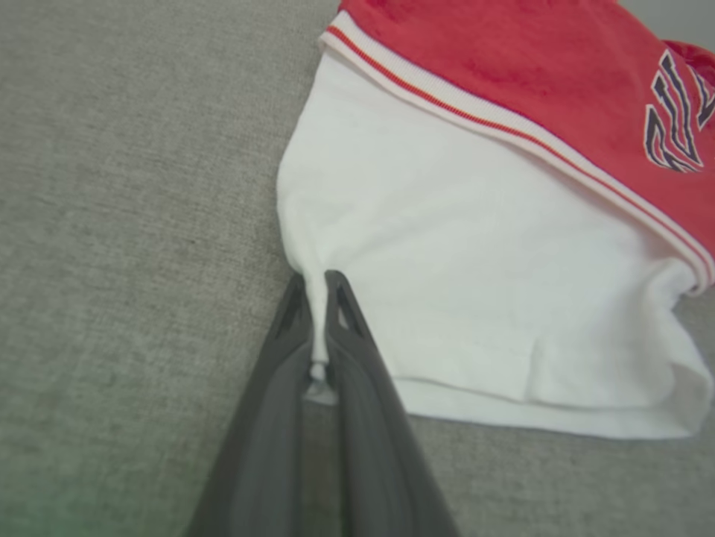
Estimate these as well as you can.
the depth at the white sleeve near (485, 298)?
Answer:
I'd estimate 4.4 in.
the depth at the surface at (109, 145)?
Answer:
I'd estimate 4.0 in.
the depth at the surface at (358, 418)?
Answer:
I'd estimate 2.6 in.
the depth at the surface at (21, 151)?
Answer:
I'd estimate 3.6 in.
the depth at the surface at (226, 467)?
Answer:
I'd estimate 2.2 in.
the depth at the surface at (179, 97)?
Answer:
I'd estimate 4.7 in.
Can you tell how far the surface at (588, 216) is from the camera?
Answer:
5.3 in.
